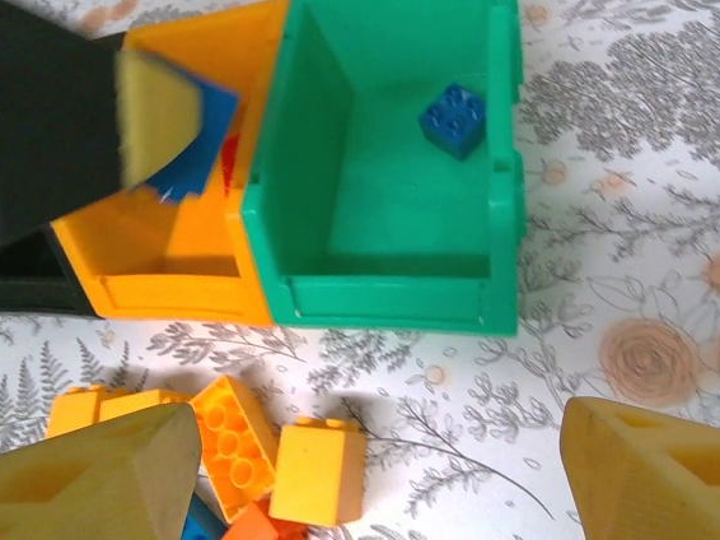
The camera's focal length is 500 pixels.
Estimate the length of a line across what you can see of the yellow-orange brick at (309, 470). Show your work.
Real span ≈ 4.3 cm
Edge pixels: (276, 466), (364, 478)
Span in pixels = √((364 − 276)² + (478 − 466)²) = 89 px
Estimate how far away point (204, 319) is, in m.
0.272
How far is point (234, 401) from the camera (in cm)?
25.9
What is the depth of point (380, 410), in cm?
25.0
